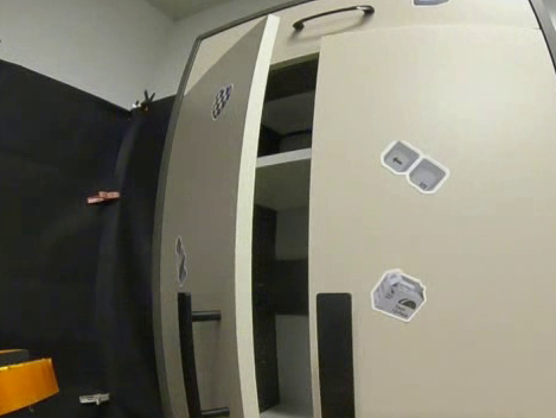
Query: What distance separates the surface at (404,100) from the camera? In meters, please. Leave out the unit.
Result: 0.334
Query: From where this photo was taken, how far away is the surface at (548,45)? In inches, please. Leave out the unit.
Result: 11.6
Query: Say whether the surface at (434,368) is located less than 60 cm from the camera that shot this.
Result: Yes
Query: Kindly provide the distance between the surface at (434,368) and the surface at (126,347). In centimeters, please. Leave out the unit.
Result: 76.2
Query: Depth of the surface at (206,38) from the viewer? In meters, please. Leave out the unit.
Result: 0.598
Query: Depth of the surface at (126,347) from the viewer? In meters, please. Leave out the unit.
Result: 0.801
